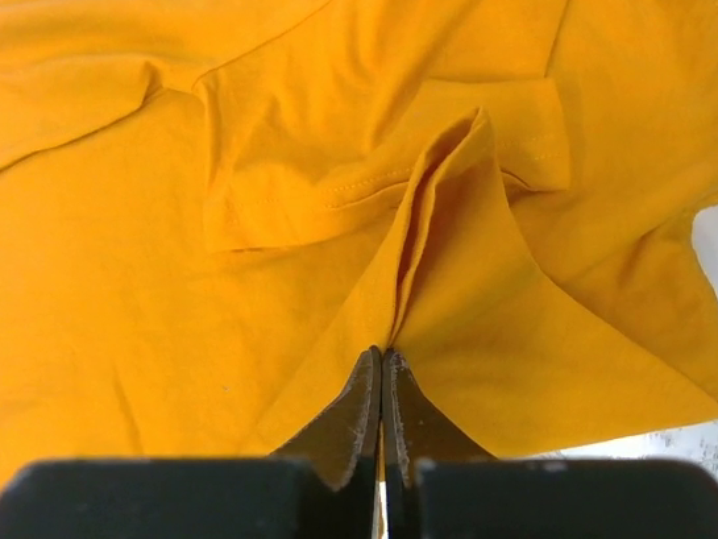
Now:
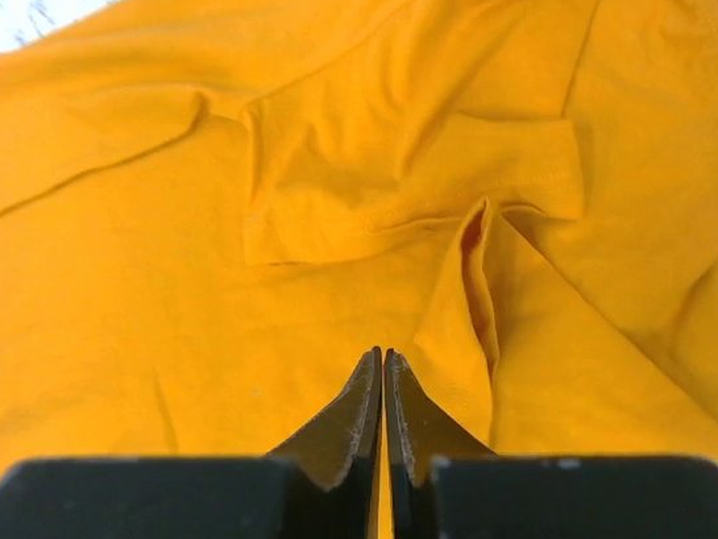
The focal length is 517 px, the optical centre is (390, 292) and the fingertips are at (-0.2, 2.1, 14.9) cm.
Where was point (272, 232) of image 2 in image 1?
[232, 216]
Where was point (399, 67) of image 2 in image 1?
[368, 30]
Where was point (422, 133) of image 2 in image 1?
[393, 101]
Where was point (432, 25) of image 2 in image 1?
out of view
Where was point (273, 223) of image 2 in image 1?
[233, 205]
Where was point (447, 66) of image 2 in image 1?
[419, 27]
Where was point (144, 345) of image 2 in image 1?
[102, 342]
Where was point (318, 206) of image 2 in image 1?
[279, 184]
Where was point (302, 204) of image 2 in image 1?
[263, 183]
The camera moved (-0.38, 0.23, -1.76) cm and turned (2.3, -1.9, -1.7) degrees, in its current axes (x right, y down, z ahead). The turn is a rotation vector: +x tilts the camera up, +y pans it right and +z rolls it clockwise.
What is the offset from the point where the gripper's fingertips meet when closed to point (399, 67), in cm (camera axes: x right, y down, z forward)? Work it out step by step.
Same point in image 1: (368, 30)
Lens distortion: small
Without the rotation = (368, 30) rotated by (-2.3, 1.9, 1.7) degrees = (393, 55)
Shift in y = 55 - 67 = -12 px
Pixels from centre = 55 - 292 = -237 px
Depth = (focal length * move down - pixels from centre * move ahead) / shift = (517 * 0.23 - (-237) * (-1.76)) / (-12) = (118.91 - 417.12) / (-12) = -298.21 / (-12) = 24.9 cm
Right of the camera = (x - centre x) * depth / focal length = (399 - 390) * 24.9 / 517 = 0.4 cm
Down from the camera = (y - centre y) * depth / focal length = (67 - 292) * 24.9 / 517 = -10.8 cm
Offset = (right, down, depth) - fingertips = (0.4, -10.8, 24.9) - (-0.2, 2.1, 14.9) = (0.6, -12.9, 10.0) cm
Is that point where the fingertips would close? no
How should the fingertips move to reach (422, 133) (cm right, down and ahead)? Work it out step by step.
Same point in image 1: (393, 101)
Lens distortion: small
Without the rotation = (393, 101) rotated by (-2.3, 1.9, 1.7) degrees = (415, 125)
Shift in y = 125 - 133 = -8 px, too small to triangulate
Estimated depth ~ 23.8 cm
Right of the camera = (x - centre x) * depth / focal length = (422 - 390) * 23.8 / 517 = 1.5 cm
Down from the camera = (y - centre y) * depth / focal length = (133 - 292) * 23.8 / 517 = -7.3 cm
Offset = (right, down, depth) - fingertips = (1.5, -7.3, 23.8) - (-0.2, 2.1, 14.9) = (1.7, -9.4, 8.9) cm
Is that point where the fingertips would close? no
